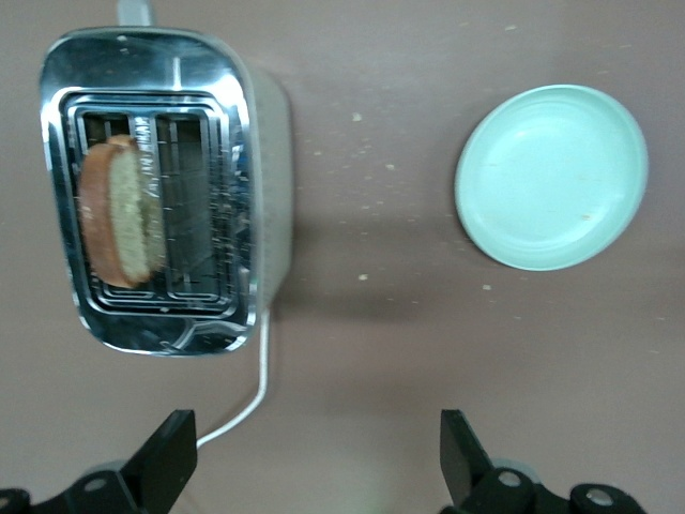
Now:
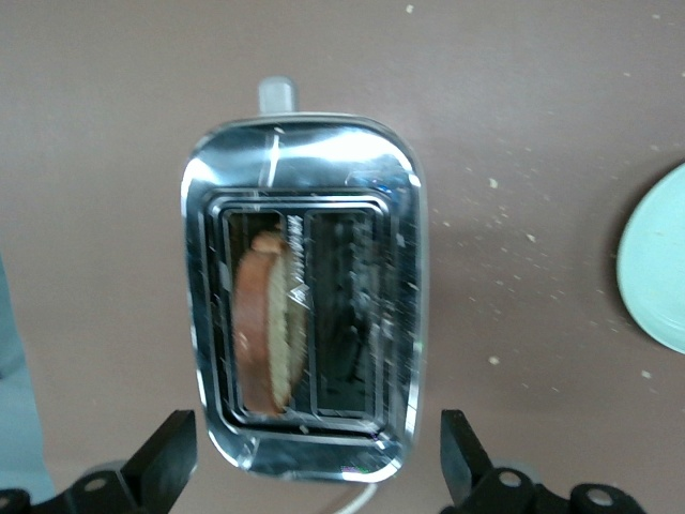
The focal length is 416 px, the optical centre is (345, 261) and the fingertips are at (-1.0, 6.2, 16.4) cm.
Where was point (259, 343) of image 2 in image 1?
[103, 216]
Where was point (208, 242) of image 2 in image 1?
[66, 140]
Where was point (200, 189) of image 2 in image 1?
[55, 89]
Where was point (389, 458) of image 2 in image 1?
[237, 333]
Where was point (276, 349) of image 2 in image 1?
[123, 226]
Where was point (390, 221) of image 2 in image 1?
[221, 122]
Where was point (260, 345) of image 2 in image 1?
[103, 217]
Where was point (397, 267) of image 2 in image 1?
[231, 163]
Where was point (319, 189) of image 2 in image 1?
[159, 92]
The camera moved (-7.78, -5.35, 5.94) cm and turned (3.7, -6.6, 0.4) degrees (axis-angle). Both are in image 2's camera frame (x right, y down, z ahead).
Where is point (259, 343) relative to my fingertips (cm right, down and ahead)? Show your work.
In image 1: (103, 216)
Lens distortion: small
With the camera's turn undone = (103, 216) rotated by (-3.7, 6.6, -0.4) degrees = (164, 246)
Shift in y = 246 - 343 = -97 px
Pixels from centre = 246 - 261 = -15 px
Depth = (focal length × move down - pixels from centre × move ahead) / shift = (416 × (-5.35) - (-15) × 5.94) / (-97) = (-2225.6 - (-89.1)) / (-97) = -2136.5 / (-97) = 22.0 cm
Right of the camera = (x - centre x) × depth / focal length = (259 - 345) × 22.0 / 416 = -4.5 cm
Down from the camera = (y - centre y) × depth / focal length = (343 - 261) × 22.0 / 416 = 4.3 cm
Offset = (right, down, depth) - fingertips = (-4.5, 4.3, 22.0) - (-1.0, 6.2, 16.4) = (-3.5, -1.9, 5.6) cm
Is that point where the fingertips would close? no
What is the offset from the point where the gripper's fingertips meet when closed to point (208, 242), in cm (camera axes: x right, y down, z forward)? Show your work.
In image 1: (66, 140)
Lens distortion: small
With the camera's turn undone = (66, 140) rotated by (-3.7, 6.6, -0.4) degrees = (134, 177)
Shift in x = 134 - 208 = -74 px
Pixels from centre = 134 - 345 = -211 px
Depth = (focal length × move right - pixels from centre × move ahead) / shift = (416 × (-7.78) - (-211) × 5.94) / (-74) = (-3236.48 - (-1253.34)) / (-74) = -1983.14 / (-74) = 26.8 cm
Right of the camera = (x - centre x) × depth / focal length = (208 - 345) × 26.8 / 416 = -8.8 cm
Down from the camera = (y - centre y) × depth / focal length = (242 - 261) × 26.8 / 416 = -1.2 cm
Offset = (right, down, depth) - fingertips = (-8.8, -1.2, 26.8) - (-1.0, 6.2, 16.4) = (-7.8, -7.4, 10.4) cm
Is that point where the fingertips would close? no
